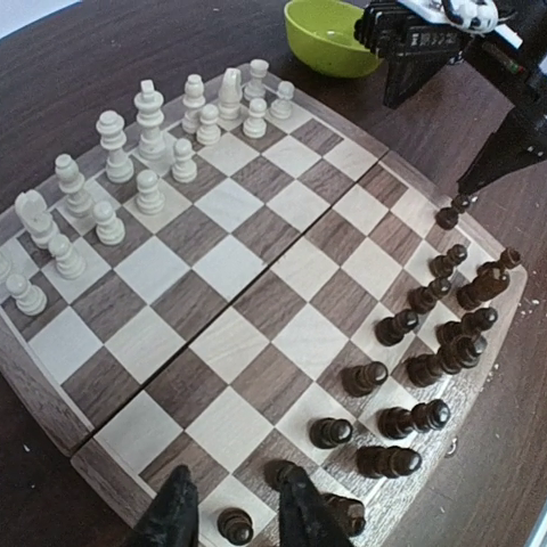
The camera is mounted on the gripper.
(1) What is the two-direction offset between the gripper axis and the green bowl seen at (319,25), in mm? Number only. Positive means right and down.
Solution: 85, -198
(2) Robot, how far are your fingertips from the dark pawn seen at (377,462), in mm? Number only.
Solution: 91
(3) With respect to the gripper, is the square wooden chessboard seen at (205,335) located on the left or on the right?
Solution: left
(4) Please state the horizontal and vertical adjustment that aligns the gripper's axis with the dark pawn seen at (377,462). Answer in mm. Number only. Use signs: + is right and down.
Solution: 63, 49
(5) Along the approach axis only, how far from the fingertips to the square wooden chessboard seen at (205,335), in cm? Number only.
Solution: 10
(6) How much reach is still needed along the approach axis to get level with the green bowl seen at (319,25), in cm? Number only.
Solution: 36
